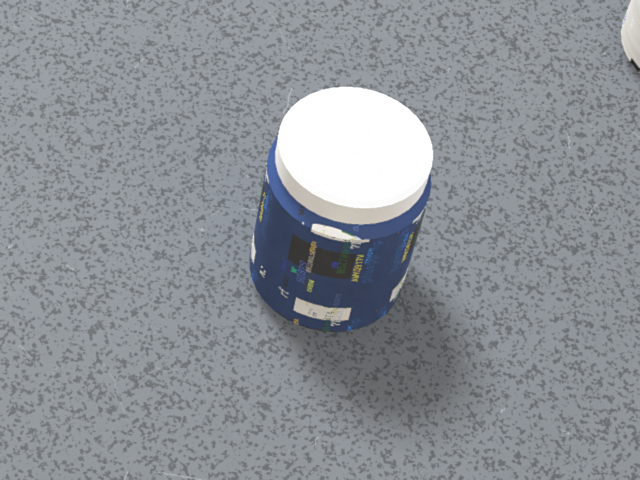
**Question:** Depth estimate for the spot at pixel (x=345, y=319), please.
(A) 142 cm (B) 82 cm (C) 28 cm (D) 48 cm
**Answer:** (B)

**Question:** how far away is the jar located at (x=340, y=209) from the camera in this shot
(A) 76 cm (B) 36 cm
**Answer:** (A)

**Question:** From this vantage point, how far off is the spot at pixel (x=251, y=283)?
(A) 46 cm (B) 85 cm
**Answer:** (B)

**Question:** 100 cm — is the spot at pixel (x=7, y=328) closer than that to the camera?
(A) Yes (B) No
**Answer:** (A)

